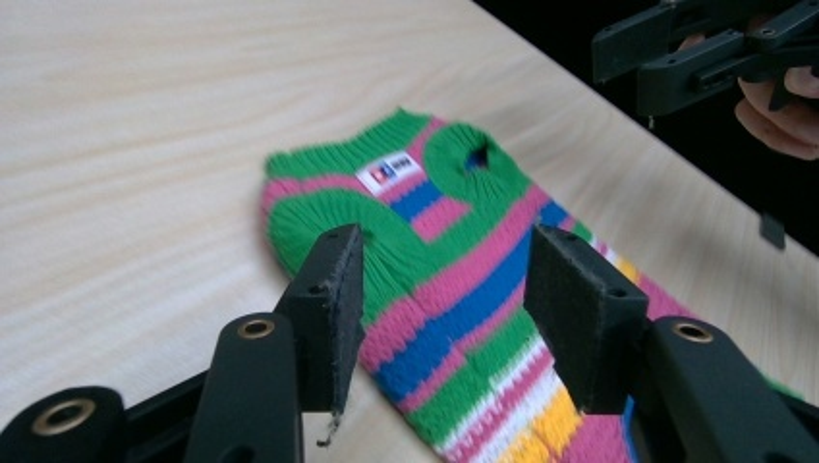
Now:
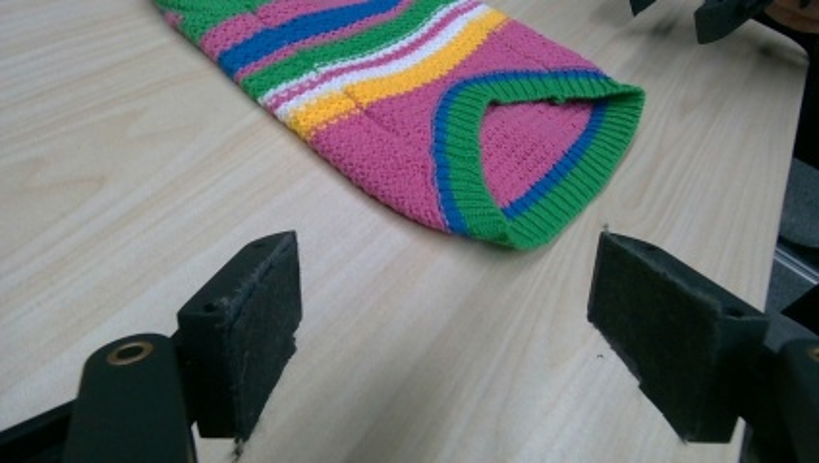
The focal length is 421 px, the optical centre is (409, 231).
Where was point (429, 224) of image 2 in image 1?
out of view
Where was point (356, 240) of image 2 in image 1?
out of view
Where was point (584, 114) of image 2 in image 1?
hidden
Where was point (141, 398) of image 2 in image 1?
on the gripper
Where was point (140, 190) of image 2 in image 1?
out of view
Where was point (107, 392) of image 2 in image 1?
on the gripper
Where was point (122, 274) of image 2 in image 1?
out of view
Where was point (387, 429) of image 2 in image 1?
out of view
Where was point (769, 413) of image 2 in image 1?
on the gripper
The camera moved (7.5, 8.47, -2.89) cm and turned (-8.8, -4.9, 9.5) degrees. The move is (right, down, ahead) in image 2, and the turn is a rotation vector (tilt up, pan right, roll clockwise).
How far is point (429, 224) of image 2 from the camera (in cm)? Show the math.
Same point in image 1: out of view, so can't triangulate
Depth ≈ 16.5 cm
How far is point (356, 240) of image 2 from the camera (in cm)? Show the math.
Same point in image 1: out of view, so can't triangulate
Depth ≈ 16.1 cm
